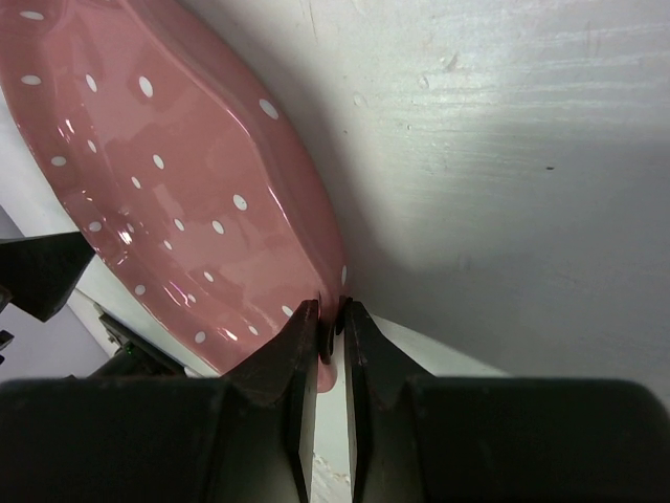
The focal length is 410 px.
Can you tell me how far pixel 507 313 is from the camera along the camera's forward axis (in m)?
0.111

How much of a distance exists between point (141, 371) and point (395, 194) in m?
0.441

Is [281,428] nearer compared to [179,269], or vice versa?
[281,428]

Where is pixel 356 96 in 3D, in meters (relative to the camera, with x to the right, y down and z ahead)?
(0.006, -0.037, 0.100)

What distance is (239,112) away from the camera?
0.347ft

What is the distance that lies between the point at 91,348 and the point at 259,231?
726 millimetres

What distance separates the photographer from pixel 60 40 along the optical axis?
0.530ft

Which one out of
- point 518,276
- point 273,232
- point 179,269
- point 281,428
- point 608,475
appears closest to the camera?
point 608,475

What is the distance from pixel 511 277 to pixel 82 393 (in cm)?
9.6

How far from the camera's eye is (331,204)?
5.12 inches

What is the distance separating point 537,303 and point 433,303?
0.104 feet

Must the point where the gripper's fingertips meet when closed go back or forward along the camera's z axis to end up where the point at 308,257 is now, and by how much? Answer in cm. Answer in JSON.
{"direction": "back", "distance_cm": 2.8}

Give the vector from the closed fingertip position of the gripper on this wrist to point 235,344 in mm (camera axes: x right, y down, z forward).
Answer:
(-53, 31, 79)

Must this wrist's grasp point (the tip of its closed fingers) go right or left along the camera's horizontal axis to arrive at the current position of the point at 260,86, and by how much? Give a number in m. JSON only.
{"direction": "left", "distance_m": 0.019}

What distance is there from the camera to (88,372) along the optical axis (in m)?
0.728

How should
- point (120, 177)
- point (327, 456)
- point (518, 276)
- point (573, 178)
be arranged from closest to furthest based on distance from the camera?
point (573, 178) < point (518, 276) < point (120, 177) < point (327, 456)

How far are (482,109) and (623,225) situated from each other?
0.117 ft

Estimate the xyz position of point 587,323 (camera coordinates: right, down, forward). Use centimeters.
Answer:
(6.1, 1.7, 9.7)

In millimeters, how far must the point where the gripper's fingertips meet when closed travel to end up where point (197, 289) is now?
104

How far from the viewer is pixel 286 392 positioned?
0.068m

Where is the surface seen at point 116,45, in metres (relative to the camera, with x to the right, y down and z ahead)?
(-0.073, -0.070, 0.139)

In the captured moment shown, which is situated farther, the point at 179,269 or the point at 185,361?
the point at 185,361

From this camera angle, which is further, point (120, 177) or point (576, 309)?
point (120, 177)

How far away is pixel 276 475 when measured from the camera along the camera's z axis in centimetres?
6.2

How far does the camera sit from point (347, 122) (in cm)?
10.7

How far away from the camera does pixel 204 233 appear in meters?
0.179
